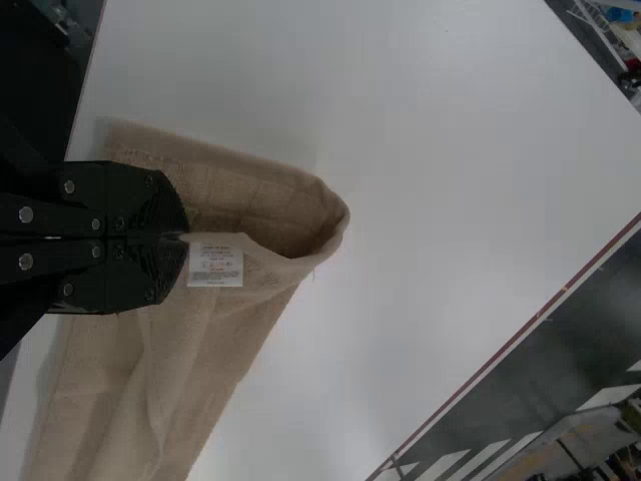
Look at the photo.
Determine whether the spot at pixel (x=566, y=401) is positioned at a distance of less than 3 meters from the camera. No.
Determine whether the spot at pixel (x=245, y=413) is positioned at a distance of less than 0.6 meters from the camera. Yes.
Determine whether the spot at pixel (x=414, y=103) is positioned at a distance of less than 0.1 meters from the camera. No.
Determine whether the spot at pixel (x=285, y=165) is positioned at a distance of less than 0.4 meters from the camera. Yes.
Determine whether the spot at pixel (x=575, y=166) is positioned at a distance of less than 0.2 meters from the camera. No.
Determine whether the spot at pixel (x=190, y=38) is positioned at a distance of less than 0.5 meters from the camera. Yes.
